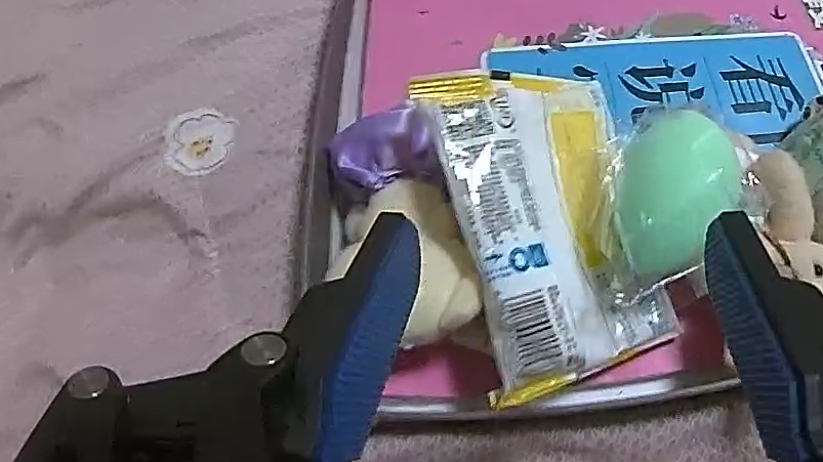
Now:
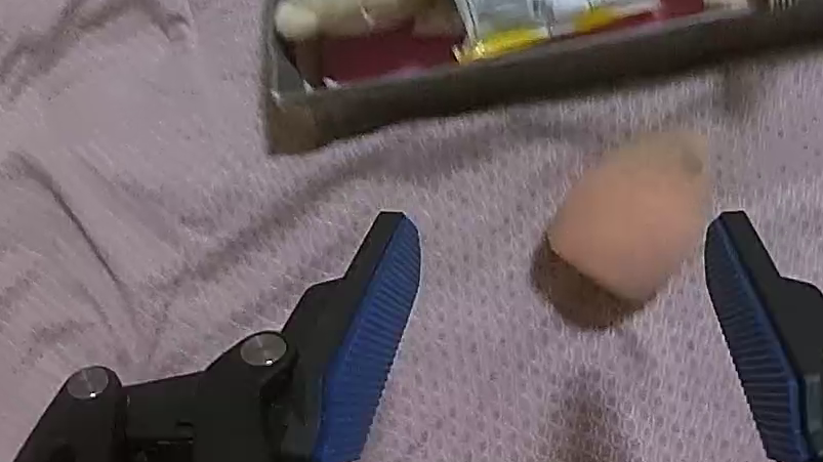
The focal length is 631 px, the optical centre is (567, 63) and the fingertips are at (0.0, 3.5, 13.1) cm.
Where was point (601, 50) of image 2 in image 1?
[620, 400]
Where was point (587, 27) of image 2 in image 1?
[612, 365]
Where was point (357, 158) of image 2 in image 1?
[387, 455]
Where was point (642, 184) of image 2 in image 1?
out of view
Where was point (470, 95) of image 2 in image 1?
[498, 419]
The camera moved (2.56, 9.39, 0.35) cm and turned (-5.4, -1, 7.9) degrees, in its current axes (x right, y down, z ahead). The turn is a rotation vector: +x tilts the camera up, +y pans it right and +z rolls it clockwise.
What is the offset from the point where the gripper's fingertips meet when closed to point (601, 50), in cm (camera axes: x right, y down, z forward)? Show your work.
Same point in image 1: (620, 400)
Lens distortion: too large to triangulate
Depth by eye: about 19.2 cm
Right of the camera = (x - centre x) * depth / focal length = (601 - 567) * 19.2 / 631 = 1.0 cm
Down from the camera = (y - centre y) * depth / focal length = (50 - 63) * 19.2 / 631 = -0.4 cm
From the fingertips = (right, down, depth) - fingertips = (1.0, -0.4, 19.2) - (0.0, 3.5, 13.1) = (1.0, -3.9, 6.1) cm
Between the fingers? no
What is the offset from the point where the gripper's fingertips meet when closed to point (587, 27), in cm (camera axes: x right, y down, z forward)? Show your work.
Same point in image 1: (612, 365)
Lens distortion: too large to triangulate
Depth by eye: about 20.5 cm
Right of the camera = (x - centre x) * depth / focal length = (587 - 567) * 20.5 / 631 = 0.6 cm
Down from the camera = (y - centre y) * depth / focal length = (27 - 63) * 20.5 / 631 = -1.2 cm
From the fingertips = (right, down, depth) - fingertips = (0.6, -1.2, 20.5) - (0.0, 3.5, 13.1) = (0.6, -4.7, 7.4) cm
Between the fingers? no
